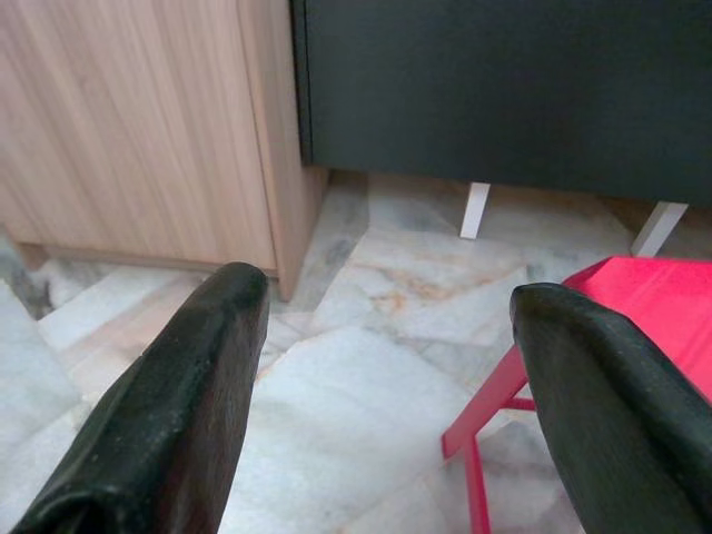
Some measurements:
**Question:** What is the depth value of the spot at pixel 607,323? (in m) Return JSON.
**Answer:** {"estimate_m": 0.073}

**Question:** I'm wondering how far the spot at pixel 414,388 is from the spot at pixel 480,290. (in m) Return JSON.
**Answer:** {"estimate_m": 0.286}

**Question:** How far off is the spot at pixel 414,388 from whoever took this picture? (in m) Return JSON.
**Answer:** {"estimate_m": 0.792}

